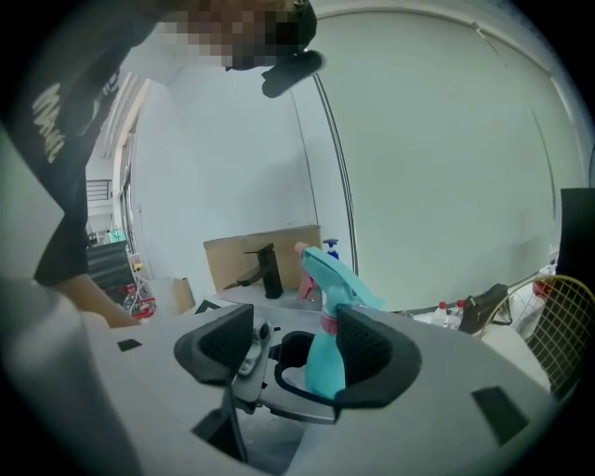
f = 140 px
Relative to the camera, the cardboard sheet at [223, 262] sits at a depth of 62.4 cm.
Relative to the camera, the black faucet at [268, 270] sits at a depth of 40.3 cm.
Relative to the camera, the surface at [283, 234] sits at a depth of 47.4 cm.
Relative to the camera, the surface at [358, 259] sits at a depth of 60.9 cm.
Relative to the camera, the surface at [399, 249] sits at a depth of 54.0 cm.
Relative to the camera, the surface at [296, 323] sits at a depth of 33.9 cm.
